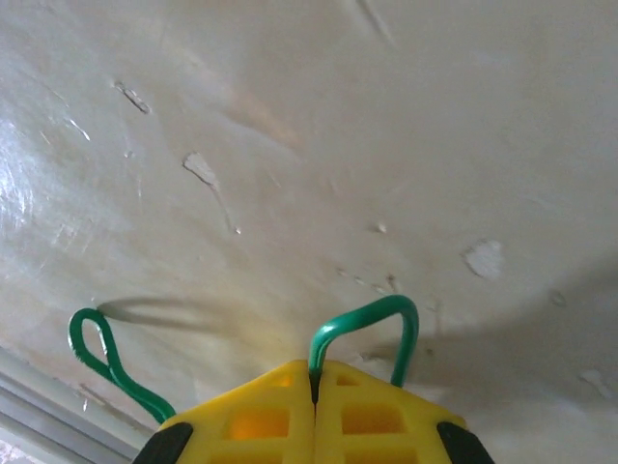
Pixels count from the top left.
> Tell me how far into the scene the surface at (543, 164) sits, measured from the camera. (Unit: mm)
Its depth is about 56 millimeters.
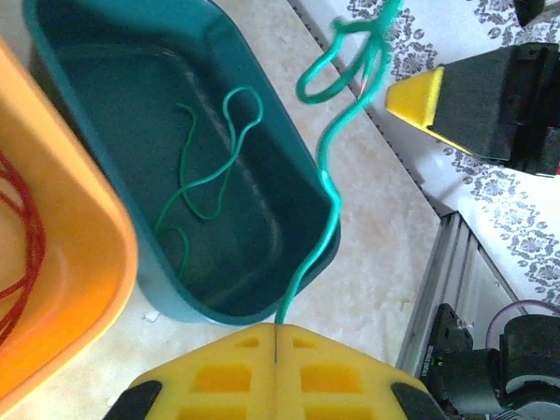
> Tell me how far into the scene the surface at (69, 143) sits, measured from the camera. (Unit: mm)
Its depth is about 177 millimeters.
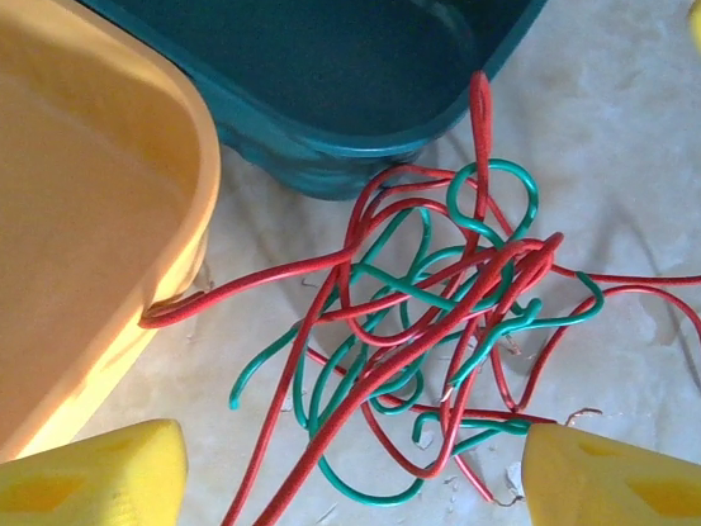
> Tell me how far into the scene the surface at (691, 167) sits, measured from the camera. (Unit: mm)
Its depth is about 258 millimeters.
